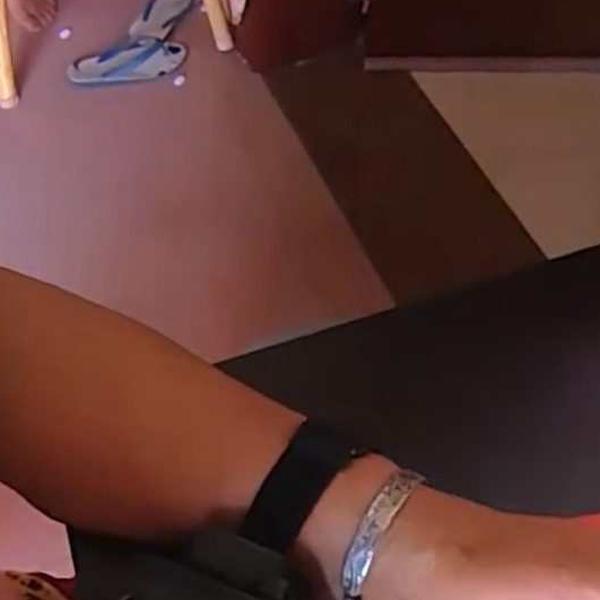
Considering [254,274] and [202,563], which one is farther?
[254,274]

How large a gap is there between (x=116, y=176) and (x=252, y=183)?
0.892 ft

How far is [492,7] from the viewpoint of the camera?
153.7cm

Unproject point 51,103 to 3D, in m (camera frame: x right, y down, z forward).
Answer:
(-0.493, -0.389, 1.455)

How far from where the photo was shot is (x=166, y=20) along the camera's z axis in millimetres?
1578

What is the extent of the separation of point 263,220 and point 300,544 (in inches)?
43.67

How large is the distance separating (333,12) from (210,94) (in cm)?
31.9

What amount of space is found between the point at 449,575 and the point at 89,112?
54.19 inches

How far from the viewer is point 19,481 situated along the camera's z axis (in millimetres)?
342

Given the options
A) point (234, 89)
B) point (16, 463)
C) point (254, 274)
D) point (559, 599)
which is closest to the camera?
point (559, 599)

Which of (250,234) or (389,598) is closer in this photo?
(389,598)

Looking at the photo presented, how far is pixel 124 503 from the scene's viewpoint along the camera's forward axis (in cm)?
31.4

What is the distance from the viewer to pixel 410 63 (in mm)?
1544

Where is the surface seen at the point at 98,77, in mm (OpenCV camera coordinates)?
(-402, -444, 1468)

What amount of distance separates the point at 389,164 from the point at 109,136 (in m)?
0.564

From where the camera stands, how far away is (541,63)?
5.149 feet

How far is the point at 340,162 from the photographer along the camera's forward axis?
5.237ft

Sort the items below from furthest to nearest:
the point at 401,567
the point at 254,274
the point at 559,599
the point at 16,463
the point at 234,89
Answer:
1. the point at 234,89
2. the point at 254,274
3. the point at 16,463
4. the point at 401,567
5. the point at 559,599

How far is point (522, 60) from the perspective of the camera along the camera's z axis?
1552mm

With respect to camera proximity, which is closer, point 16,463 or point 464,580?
point 464,580

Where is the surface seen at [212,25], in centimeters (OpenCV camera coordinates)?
(-17.8, -56.4, 151.6)

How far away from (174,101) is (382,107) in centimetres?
42.0

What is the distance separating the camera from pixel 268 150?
1.415m
